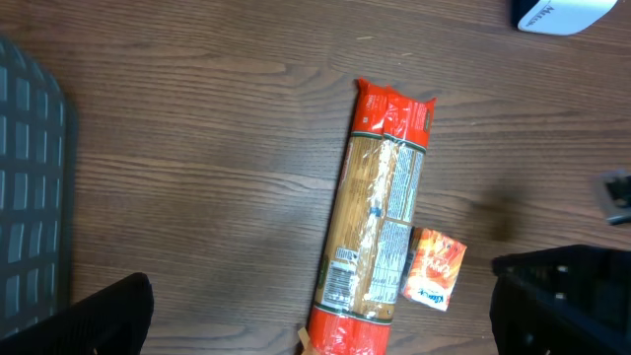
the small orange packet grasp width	5.5 cm
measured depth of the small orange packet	33.3 cm
